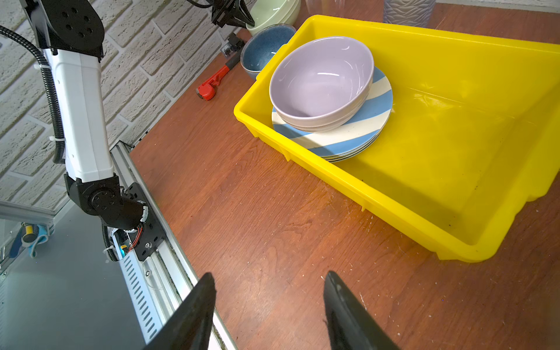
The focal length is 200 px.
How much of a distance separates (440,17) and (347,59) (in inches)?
10.28

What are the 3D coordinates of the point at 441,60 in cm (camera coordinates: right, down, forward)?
(25.2, -15.1, 28.6)

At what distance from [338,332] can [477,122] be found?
377 mm

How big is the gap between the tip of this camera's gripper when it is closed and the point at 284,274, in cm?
24.3

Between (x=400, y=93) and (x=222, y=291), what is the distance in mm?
454

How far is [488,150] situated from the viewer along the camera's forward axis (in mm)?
274

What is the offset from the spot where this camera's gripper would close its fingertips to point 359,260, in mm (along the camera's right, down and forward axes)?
(131, 71, 188)

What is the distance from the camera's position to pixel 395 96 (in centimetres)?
35.5

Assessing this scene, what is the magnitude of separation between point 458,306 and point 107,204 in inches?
21.82

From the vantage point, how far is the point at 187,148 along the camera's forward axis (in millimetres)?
520

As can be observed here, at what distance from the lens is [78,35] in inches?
11.67

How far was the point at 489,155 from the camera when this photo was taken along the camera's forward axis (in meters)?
0.271

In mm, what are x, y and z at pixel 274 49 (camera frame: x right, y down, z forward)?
(13, -287, 495)

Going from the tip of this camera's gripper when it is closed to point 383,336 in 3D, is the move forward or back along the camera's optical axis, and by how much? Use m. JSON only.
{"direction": "back", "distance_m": 0.036}

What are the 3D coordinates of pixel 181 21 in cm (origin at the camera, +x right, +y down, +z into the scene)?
(-27.0, -43.3, 60.8)

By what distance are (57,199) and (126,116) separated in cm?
32.5

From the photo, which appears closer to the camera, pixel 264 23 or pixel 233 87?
pixel 264 23

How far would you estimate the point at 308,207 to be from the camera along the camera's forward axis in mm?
341

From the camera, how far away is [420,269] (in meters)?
0.254

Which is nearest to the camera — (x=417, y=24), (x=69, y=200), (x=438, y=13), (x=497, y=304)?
(x=497, y=304)

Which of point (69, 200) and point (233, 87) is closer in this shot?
point (233, 87)

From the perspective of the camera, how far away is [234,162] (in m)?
0.443

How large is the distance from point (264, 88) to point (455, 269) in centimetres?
37.7

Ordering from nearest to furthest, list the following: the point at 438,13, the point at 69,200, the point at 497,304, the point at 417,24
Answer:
the point at 497,304 < the point at 417,24 < the point at 438,13 < the point at 69,200

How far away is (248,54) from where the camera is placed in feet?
1.630

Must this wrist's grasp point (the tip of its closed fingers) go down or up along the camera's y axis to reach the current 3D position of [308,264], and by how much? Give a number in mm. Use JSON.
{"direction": "down", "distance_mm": 86}
